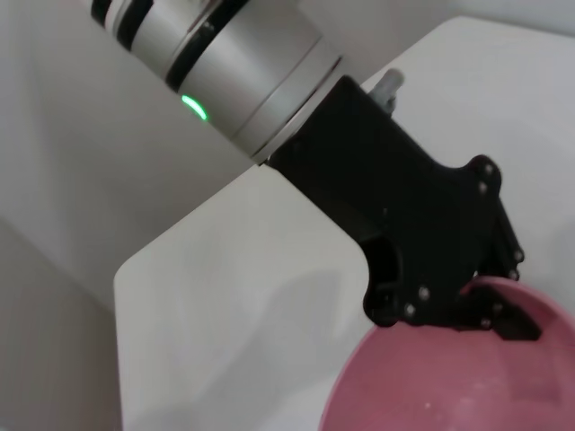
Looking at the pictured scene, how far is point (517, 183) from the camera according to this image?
0.455 m

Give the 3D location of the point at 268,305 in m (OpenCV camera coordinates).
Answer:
(-0.025, 0.088, 0.538)

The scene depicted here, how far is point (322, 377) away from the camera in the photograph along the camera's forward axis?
1.450 feet

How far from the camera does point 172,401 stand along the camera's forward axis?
0.523 m

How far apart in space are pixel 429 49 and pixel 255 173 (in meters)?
0.272

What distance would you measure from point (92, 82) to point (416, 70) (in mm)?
555

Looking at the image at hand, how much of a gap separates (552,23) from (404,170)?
450mm

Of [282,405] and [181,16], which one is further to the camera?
[282,405]

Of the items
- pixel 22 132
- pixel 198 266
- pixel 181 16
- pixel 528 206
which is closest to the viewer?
pixel 181 16

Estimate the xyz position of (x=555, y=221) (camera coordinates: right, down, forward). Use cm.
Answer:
(19.5, 0.3, 40.9)

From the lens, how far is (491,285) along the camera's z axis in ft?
0.865

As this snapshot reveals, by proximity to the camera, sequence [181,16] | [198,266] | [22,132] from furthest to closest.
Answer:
[22,132]
[198,266]
[181,16]

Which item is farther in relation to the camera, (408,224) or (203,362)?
(203,362)

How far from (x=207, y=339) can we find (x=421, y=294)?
362 millimetres

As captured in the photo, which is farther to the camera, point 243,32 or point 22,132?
point 22,132

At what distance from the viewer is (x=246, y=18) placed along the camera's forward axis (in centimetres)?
21.6

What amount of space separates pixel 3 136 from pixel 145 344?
54.0cm

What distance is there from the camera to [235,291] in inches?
22.92

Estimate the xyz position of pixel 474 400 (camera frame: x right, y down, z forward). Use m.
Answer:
(0.110, 0.112, 0.332)

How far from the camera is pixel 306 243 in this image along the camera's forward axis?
571mm

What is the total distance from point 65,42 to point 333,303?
661 mm

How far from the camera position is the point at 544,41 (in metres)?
0.571

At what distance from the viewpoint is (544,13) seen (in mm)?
573
